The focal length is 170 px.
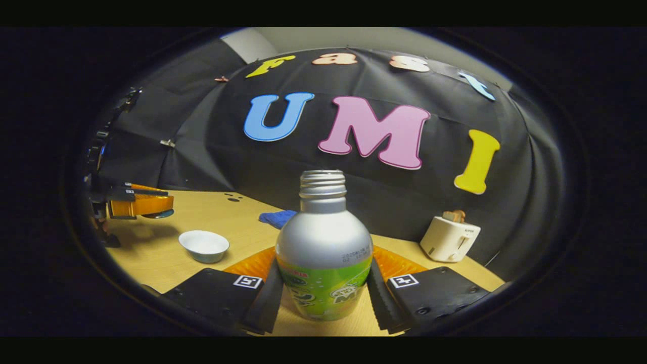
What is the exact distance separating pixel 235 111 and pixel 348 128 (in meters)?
0.590

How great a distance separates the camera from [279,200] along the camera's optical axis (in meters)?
0.665

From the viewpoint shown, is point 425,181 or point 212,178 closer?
point 425,181

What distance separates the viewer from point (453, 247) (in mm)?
315

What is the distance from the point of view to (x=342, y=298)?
0.092 m

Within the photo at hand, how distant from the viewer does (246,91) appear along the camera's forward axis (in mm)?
622

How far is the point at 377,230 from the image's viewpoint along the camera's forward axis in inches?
22.77

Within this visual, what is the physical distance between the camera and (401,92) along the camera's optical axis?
0.475m

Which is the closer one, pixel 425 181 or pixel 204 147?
pixel 425 181

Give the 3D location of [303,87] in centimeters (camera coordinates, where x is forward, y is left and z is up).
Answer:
(57.2, 9.5, 48.9)

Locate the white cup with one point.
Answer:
(204, 244)

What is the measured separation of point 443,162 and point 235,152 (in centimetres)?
88.9

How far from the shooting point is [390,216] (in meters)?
0.550

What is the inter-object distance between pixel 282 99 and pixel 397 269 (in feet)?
2.438

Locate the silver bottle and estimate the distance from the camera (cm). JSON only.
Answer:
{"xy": [323, 253], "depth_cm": 8.0}

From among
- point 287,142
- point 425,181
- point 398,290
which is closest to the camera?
point 398,290

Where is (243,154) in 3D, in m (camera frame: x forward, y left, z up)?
(0.663, 0.377, 0.169)

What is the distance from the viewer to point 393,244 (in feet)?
1.656

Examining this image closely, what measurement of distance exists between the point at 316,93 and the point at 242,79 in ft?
1.690
